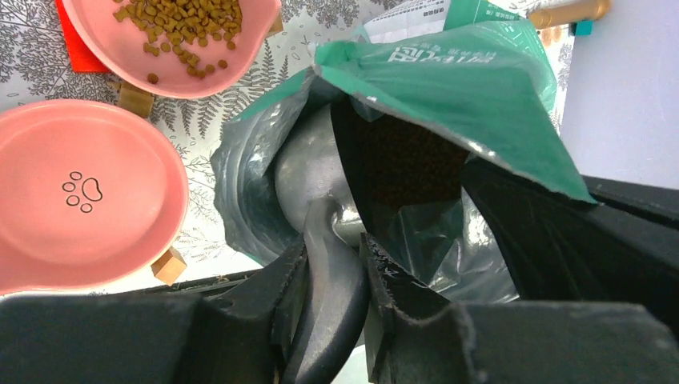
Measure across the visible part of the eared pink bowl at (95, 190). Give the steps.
Real size ≈ 12.5 cm
Edges: (94, 102), (94, 285)
Size in pixels = 285 - 102 = 183 px
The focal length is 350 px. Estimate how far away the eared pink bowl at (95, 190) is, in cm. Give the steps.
Distance = focal length × real size / size in pixels = 350 × 12.5 / 183 = 23.9 cm
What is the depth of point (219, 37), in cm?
27.7
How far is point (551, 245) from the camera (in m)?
0.120
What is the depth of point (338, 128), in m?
0.160
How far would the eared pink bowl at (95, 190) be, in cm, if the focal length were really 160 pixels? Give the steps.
Distance = focal length × real size / size in pixels = 160 × 12.5 / 183 = 10.9 cm
